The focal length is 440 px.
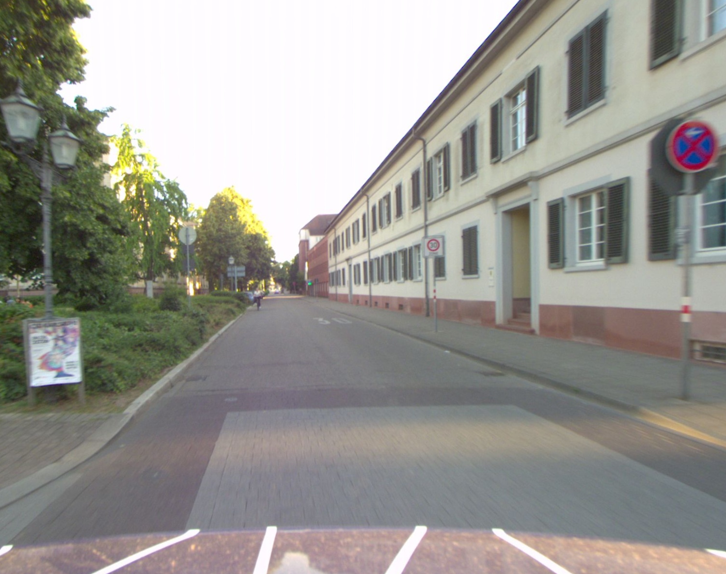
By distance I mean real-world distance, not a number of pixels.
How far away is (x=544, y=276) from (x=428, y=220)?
8663mm

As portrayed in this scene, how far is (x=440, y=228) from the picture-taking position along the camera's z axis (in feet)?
62.0

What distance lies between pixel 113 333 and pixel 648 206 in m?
11.7

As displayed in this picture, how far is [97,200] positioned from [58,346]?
7762mm

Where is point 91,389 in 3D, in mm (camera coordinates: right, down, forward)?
(-4153, 1563, 5995)

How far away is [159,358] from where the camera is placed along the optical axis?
28.3ft

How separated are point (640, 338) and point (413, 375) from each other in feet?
13.6

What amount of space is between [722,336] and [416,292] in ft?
47.4

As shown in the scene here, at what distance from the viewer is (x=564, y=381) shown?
781 cm

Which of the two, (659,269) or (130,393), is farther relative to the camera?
(659,269)

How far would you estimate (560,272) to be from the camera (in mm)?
11561

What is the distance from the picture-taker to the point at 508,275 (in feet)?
46.6

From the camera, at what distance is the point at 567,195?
37.0ft

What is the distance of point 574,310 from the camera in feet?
36.6

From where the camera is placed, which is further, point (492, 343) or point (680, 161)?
point (492, 343)

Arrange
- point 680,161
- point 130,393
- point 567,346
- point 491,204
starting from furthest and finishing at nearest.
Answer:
point 491,204 > point 567,346 > point 130,393 > point 680,161

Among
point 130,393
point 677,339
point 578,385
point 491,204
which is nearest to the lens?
point 130,393

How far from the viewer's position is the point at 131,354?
824 centimetres

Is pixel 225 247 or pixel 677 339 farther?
pixel 225 247

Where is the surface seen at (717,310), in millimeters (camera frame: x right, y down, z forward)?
(5210, 402, 7976)

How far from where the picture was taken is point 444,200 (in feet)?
60.7

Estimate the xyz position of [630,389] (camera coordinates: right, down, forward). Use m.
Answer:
(3.72, 1.49, 7.23)

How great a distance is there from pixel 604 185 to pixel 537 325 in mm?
3801
